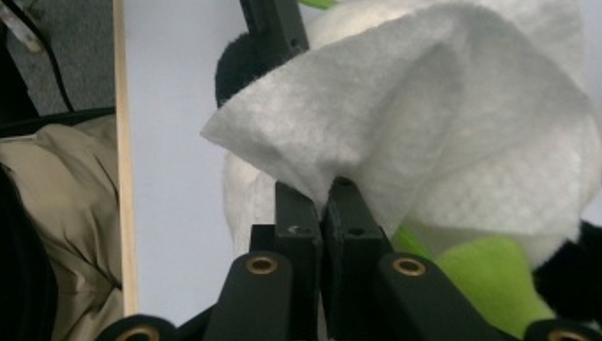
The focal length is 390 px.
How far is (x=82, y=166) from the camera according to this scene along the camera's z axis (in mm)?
346

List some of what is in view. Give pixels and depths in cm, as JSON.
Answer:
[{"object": "white wipe", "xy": [429, 96], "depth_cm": 11.6}]

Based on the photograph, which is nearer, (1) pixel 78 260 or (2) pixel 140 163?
(2) pixel 140 163

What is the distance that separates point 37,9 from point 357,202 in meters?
1.44

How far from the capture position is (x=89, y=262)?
1.134 ft

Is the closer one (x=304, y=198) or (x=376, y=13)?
(x=304, y=198)

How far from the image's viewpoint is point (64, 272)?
324 millimetres

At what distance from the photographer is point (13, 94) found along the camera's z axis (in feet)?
1.53

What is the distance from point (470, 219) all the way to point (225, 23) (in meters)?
0.26

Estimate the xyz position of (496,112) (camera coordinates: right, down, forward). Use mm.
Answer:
(47, -14, 96)

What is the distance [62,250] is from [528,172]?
14.27 inches

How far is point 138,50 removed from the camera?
0.944 feet

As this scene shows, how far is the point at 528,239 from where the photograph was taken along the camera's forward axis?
10.0cm

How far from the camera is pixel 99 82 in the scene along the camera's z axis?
3.475 feet

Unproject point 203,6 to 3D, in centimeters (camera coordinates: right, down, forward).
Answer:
(-8.0, -13.4, 31.0)

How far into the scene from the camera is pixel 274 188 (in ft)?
0.37

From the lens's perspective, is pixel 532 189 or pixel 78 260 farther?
pixel 78 260

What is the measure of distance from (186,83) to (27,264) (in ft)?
0.63
